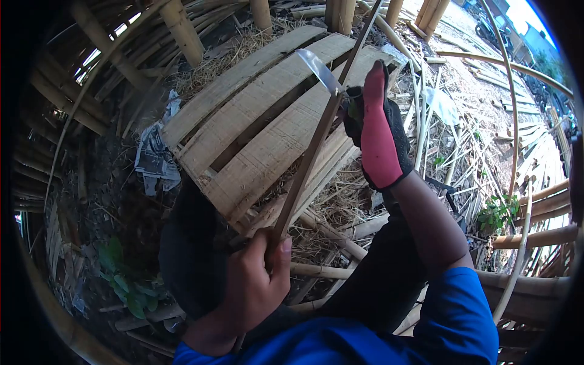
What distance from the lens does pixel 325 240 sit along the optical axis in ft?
2.02

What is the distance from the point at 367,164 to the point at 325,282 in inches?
23.72

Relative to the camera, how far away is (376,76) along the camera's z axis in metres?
0.16

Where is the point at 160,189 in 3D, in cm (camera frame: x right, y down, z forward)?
(-64.9, 5.0, 69.9)

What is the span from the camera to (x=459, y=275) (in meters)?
0.18

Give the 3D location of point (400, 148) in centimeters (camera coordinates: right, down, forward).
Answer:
(11.6, -3.5, 18.8)

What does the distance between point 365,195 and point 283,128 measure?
52.9cm

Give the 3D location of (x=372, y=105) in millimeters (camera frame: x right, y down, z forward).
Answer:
(75, -75, 170)

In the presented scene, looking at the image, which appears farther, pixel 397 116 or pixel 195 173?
pixel 195 173

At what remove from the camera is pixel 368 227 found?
662mm

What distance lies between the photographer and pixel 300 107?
1.166ft

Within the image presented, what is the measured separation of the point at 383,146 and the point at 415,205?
0.358 ft

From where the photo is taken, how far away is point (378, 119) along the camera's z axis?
6.81 inches

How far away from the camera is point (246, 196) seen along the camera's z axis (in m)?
0.30

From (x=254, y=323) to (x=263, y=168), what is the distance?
24.2cm

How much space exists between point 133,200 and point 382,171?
3.590 feet

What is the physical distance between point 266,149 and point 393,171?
0.22 metres

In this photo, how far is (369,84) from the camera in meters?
0.17

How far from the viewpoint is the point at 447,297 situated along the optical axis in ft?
0.55
